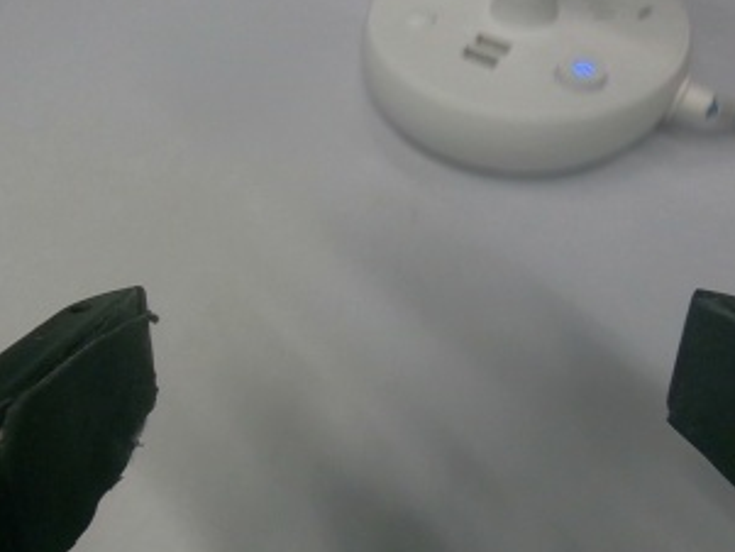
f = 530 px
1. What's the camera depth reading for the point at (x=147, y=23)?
254 mm.
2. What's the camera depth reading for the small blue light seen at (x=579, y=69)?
175 mm.
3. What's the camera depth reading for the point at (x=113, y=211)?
191 mm.
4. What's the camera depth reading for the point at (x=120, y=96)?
226 mm.
